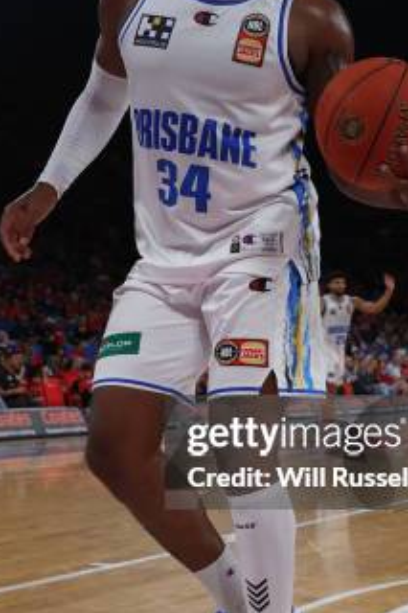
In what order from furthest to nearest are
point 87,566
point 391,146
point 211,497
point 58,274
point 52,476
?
point 58,274, point 52,476, point 211,497, point 87,566, point 391,146

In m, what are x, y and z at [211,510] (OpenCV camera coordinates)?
(0.05, 1.29, 6.83)

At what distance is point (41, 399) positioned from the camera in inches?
552

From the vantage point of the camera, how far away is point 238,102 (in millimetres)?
2596

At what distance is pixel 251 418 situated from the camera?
97.8 inches

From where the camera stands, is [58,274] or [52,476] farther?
[58,274]

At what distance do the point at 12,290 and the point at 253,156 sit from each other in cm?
1740

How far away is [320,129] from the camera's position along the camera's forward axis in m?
2.47

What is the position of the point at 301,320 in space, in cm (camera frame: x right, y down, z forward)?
(24, 3, 260)

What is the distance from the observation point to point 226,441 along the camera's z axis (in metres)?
2.53

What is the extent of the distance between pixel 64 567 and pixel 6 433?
8315 mm

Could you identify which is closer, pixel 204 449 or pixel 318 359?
pixel 318 359

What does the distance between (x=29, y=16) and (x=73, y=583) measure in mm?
18043

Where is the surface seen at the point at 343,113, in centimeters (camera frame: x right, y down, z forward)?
(32, -44, 244)

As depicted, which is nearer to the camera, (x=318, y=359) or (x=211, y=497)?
(x=318, y=359)

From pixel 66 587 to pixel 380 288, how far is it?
79.3 ft

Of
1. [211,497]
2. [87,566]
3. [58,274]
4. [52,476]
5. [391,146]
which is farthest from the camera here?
[58,274]

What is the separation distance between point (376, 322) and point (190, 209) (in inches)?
897

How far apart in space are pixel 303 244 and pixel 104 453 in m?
0.70

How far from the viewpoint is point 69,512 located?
6862 mm

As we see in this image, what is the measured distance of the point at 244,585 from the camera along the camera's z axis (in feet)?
8.34

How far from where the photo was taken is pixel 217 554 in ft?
9.01

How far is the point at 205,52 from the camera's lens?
2.60 metres
